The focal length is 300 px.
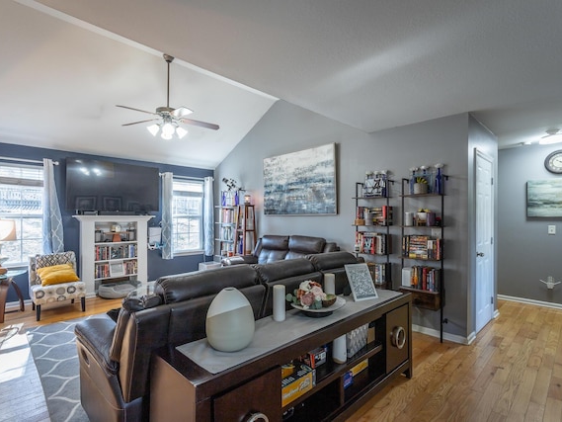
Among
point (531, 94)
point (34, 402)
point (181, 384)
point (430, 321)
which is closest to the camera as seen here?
point (181, 384)

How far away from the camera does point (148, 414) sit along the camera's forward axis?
1.53m

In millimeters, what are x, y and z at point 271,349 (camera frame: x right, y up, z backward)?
(-51, -685, -1508)

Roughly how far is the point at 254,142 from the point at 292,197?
1.55m

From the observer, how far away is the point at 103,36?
3393 millimetres

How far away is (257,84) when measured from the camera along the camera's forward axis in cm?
261

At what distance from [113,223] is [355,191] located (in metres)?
4.24

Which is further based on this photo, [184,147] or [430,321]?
[184,147]

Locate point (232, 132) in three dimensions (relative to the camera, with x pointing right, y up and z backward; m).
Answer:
(-0.96, 1.54, -5.97)

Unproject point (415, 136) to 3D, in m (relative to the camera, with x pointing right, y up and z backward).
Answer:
(1.61, 0.89, -3.73)

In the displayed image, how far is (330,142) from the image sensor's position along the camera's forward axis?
464 cm

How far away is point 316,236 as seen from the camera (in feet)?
16.1

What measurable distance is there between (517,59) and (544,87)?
758 millimetres

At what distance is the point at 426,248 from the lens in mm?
3456

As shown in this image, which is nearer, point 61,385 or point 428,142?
point 61,385

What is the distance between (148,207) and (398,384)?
4.97m

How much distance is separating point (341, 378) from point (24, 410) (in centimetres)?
223

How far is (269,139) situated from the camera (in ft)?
18.6

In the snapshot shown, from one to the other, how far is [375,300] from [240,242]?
4.03 m

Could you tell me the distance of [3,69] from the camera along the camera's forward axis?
344 cm

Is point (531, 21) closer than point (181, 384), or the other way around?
point (181, 384)

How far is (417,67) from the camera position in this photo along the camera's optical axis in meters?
2.33

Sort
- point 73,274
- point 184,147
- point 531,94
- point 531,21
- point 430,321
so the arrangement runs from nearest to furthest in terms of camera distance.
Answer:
point 531,21 → point 531,94 → point 430,321 → point 73,274 → point 184,147
